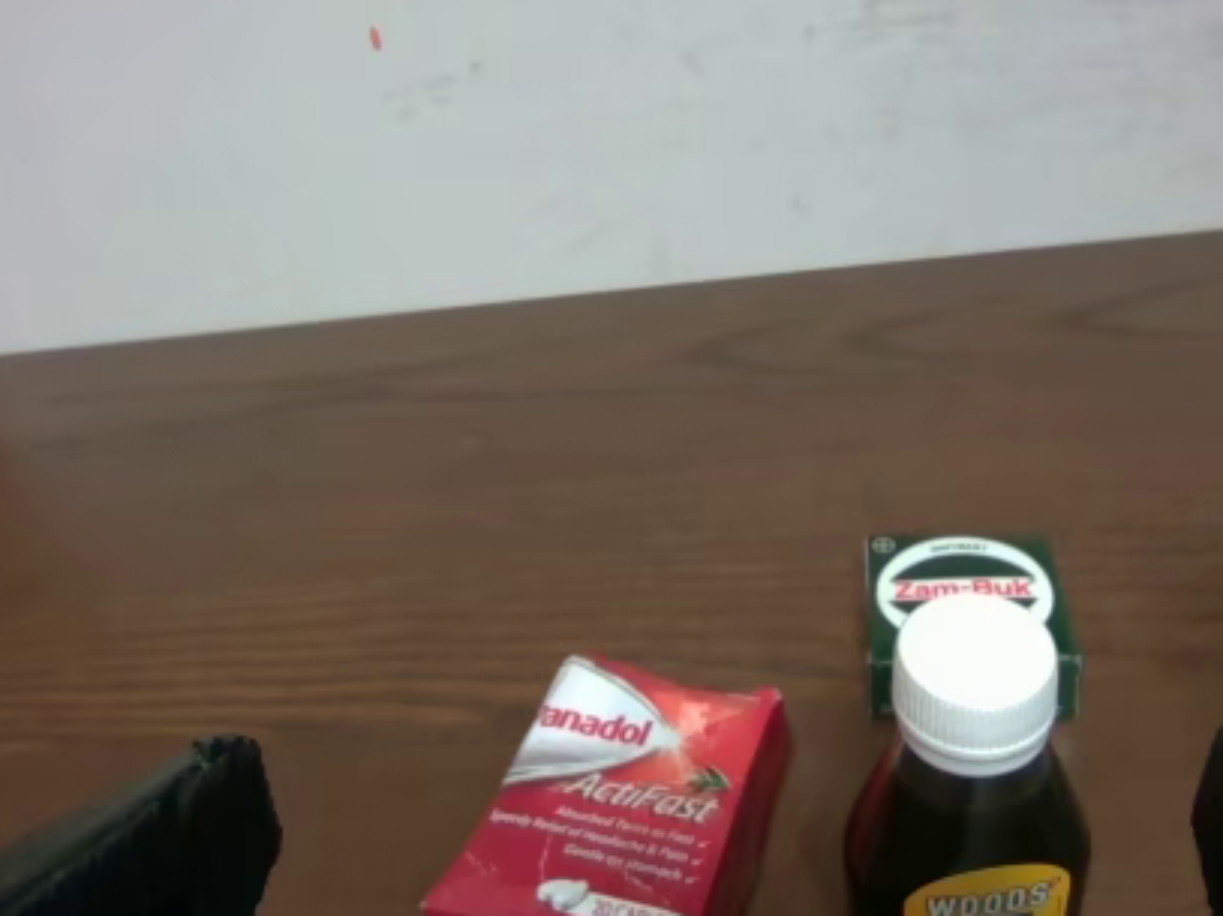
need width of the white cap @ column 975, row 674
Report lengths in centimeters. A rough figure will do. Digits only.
3
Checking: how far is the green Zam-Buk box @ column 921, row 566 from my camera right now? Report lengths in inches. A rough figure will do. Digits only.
13
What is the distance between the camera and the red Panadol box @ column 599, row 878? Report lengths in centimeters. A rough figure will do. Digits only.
24
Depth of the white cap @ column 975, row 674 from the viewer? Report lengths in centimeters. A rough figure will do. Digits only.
18
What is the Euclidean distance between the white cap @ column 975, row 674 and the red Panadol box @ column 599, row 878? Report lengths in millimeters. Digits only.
114
